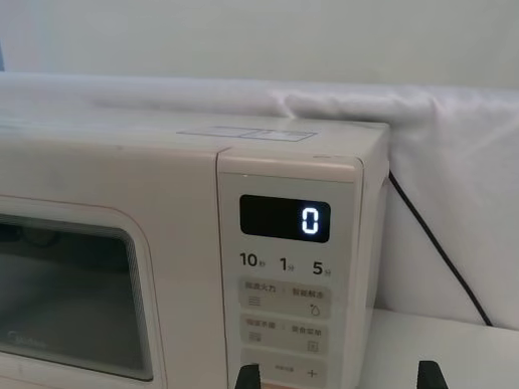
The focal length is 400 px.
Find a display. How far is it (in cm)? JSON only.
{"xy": [302, 220], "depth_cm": 21.9}
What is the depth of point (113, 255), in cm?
26.2
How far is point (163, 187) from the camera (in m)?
0.231
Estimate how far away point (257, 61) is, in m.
0.600
